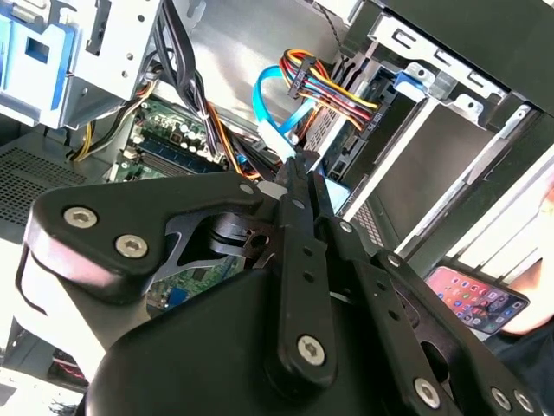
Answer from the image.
Between point (245, 54) and point (53, 206), which is further from where the shot was taken? Point (245, 54)
Between point (299, 283) and point (199, 261), which is further from where the shot was taken? Point (199, 261)
Between point (99, 214) and point (307, 219), which is further from where the shot was taken? Point (307, 219)
I want to know how far point (67, 224) is from the camera. 68 mm
Now find how far point (307, 219) is from point (99, 214). 66 mm
